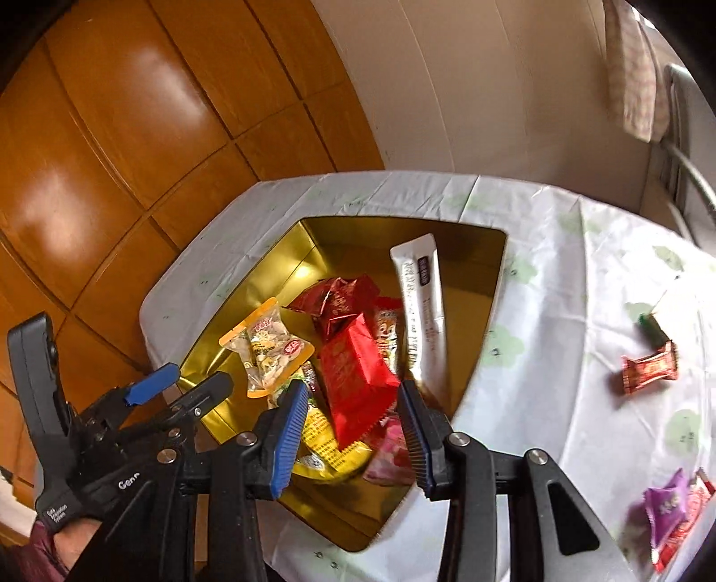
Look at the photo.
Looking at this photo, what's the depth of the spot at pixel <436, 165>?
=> 125.1cm
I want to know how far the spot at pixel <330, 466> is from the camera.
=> 17.3cm
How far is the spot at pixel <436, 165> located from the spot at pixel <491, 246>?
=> 128.1cm
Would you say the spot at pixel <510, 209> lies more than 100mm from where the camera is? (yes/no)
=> yes
